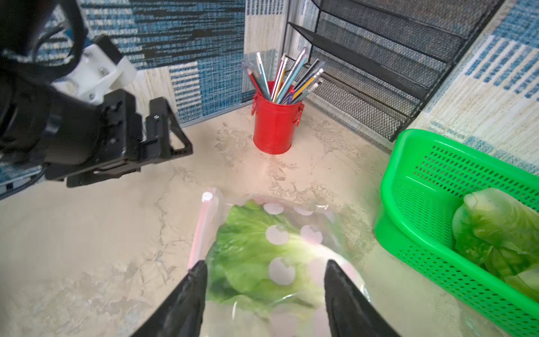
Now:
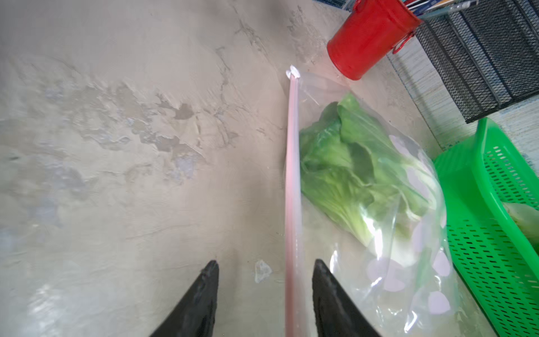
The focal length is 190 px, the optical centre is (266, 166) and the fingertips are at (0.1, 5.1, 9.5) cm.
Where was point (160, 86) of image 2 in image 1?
[111, 260]
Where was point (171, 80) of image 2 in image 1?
[120, 249]
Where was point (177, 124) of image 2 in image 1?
[125, 285]
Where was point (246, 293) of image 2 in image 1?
out of view
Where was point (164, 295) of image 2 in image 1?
out of view
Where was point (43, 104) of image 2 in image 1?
[30, 321]
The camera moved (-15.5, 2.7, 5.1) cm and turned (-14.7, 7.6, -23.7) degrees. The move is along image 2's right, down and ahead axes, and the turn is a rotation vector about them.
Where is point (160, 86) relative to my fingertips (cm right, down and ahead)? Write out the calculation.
Match in image 1: (111, 260)
Lens distortion: small
Corrected for the turn = (111, 260) rotated by (14.7, -7.6, 23.7) degrees = (56, 136)
Parallax in x = 56 - 160 = -104 px
Pixels from centre = 56 - 266 = -210 px
Depth = (focal length * move right - pixels from centre * move ahead) / parallax = (190 * (-15.5) - (-210) * 5.1) / (-104) = (-2945 - (-1071)) / (-104) = -1874 / (-104) = 18.0 cm
Right of the camera ~ -10.1 cm
Down from the camera ~ -7.1 cm
From the fingertips = (right, down, depth) - fingertips = (-10.1, -7.1, 18.0) - (0.1, 5.1, 9.5) = (-10.2, -12.2, 8.5) cm
Is that point where the fingertips would close? no
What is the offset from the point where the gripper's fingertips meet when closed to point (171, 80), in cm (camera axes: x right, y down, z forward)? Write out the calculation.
Match in image 1: (120, 249)
Lens distortion: small
Corrected for the turn = (120, 249) rotated by (14.7, -7.6, 23.7) degrees = (69, 129)
Parallax in x = 69 - 171 = -102 px
Pixels from centre = 69 - 266 = -197 px
Depth = (focal length * move right - pixels from centre * move ahead) / parallax = (190 * (-15.5) - (-197) * 5.1) / (-102) = (-2945 - (-1004.7)) / (-102) = -1940.3 / (-102) = 19.0 cm
Right of the camera ~ -9.6 cm
Down from the camera ~ -8.1 cm
From the fingertips = (right, down, depth) - fingertips = (-9.6, -8.1, 19.0) - (0.1, 5.1, 9.5) = (-9.7, -13.2, 9.5) cm
Is that point where the fingertips would close? no
